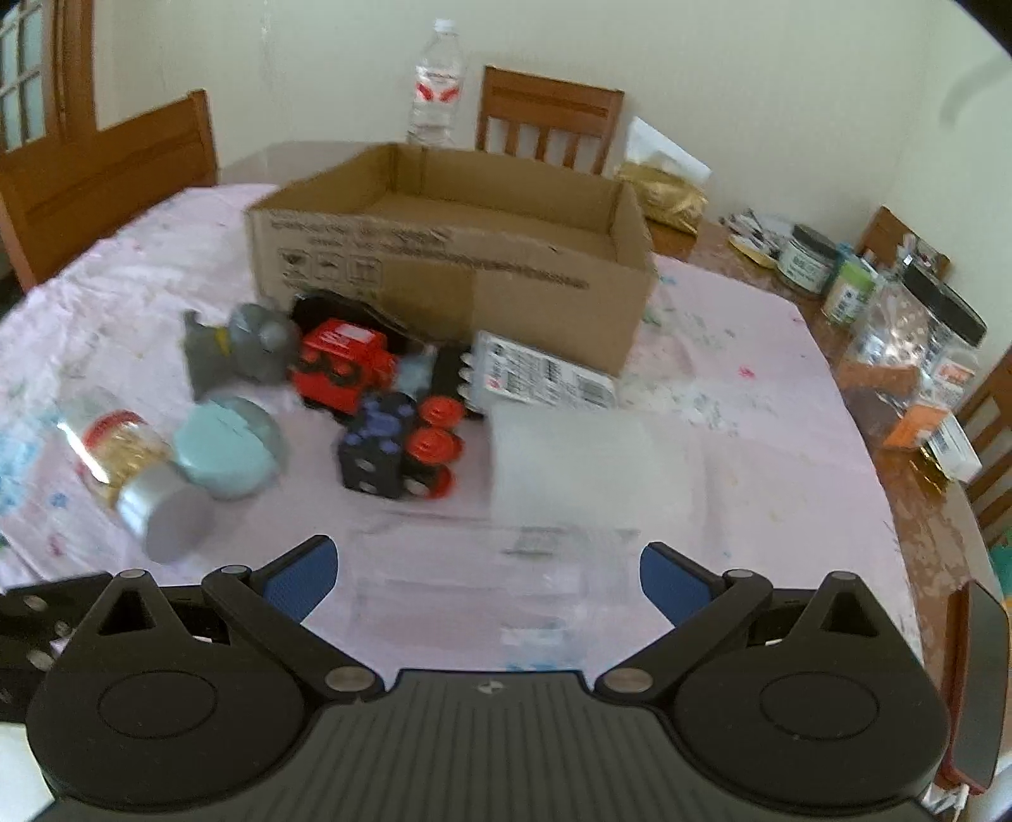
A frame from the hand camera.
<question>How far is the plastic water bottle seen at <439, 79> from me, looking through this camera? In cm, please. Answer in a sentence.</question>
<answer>The estimated depth of the plastic water bottle seen at <439, 79> from the camera is 45.3 cm.</answer>
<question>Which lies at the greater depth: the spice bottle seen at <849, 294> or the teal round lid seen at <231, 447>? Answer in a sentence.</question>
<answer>Of the spice bottle seen at <849, 294> and the teal round lid seen at <231, 447>, the camera is farther from the spice bottle.</answer>
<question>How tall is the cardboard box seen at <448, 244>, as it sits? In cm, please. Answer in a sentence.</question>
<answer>The cardboard box seen at <448, 244> rises 7.8 cm from the table.</answer>
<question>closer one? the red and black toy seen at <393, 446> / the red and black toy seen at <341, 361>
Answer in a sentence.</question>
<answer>The nearer to the camera, of the red and black toy seen at <393, 446> and the red and black toy seen at <341, 361>, is the red and black toy seen at <393, 446>.</answer>
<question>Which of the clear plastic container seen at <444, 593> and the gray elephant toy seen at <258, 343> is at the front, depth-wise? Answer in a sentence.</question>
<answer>When the clear plastic container seen at <444, 593> and the gray elephant toy seen at <258, 343> are compared by distance to the camera, the closer is the clear plastic container.</answer>
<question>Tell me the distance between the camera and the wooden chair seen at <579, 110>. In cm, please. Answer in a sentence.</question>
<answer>Measured from the camera, the wooden chair seen at <579, 110> is 103.3 cm away.</answer>
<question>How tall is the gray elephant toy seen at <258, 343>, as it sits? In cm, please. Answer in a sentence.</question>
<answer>In this pose, the height of the gray elephant toy seen at <258, 343> is 3.7 cm.</answer>
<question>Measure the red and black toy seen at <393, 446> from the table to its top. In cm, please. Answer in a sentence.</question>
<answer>In this pose, the height of the red and black toy seen at <393, 446> is 2.8 cm.</answer>
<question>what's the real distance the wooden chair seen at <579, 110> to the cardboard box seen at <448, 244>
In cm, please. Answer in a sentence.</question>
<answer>A string stretched from the wooden chair seen at <579, 110> to the cardboard box seen at <448, 244> would measure 113.5 cm.</answer>
